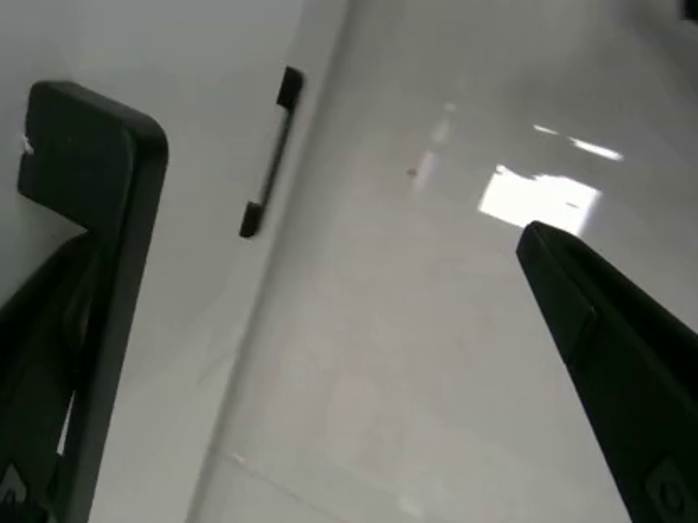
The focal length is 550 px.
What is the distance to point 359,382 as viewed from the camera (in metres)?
0.542

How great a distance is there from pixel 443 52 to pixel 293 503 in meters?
0.479

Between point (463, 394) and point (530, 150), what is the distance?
0.225 metres

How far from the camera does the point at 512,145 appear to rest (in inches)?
17.97

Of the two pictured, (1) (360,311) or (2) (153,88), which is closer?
(2) (153,88)

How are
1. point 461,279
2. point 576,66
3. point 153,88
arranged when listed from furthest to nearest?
point 461,279, point 576,66, point 153,88

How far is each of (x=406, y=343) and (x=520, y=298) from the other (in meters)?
0.107

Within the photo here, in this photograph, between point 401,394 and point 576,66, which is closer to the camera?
point 576,66

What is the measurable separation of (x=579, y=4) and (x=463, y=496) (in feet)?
1.457

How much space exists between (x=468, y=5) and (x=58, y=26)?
359mm

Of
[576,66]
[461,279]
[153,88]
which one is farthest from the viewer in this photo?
[461,279]

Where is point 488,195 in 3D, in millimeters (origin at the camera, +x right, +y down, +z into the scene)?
(110, -52, 469)

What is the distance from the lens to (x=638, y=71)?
43.2 centimetres

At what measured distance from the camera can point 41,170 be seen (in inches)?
4.98

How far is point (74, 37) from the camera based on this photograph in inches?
5.35

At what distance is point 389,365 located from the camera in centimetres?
53.2

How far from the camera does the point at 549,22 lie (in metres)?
0.429

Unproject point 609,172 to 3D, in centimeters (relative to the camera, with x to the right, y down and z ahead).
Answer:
(19.6, -6.7, 45.4)

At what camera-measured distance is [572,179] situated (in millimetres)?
459

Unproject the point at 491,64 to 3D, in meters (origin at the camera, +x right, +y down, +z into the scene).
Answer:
(0.105, -0.148, 0.440)

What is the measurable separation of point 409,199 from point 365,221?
41 millimetres

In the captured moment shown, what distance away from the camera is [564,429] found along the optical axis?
20.56 inches
